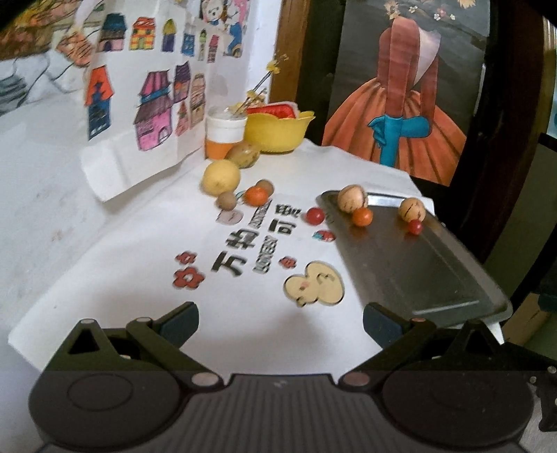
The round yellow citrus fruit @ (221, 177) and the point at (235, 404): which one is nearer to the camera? point at (235, 404)
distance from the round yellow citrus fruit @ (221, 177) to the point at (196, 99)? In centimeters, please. 18.6
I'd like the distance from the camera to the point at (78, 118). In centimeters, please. 17.6
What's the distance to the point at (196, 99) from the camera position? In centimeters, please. 39.9
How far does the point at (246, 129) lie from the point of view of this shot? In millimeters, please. 532
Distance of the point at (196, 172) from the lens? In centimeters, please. 43.7
